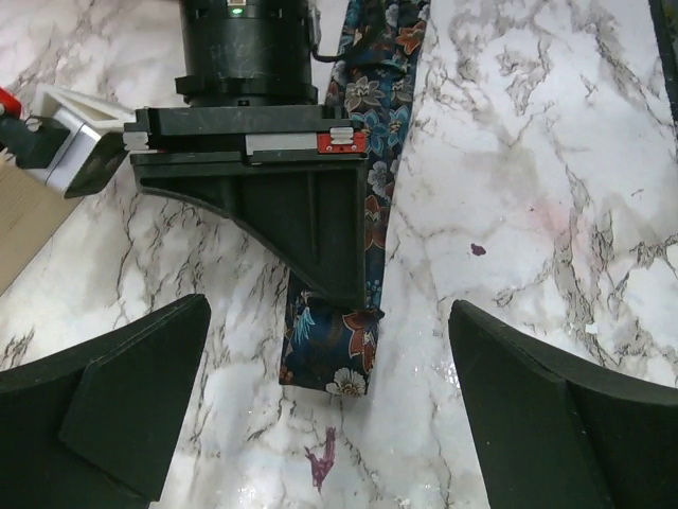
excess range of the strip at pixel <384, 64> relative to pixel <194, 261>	46 millimeters
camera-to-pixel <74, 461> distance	77 millimeters
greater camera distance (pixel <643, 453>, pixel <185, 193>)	pixel <185, 193>
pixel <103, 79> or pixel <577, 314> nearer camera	pixel <577, 314>
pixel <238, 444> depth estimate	202 millimeters
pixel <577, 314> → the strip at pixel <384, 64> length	206 millimeters
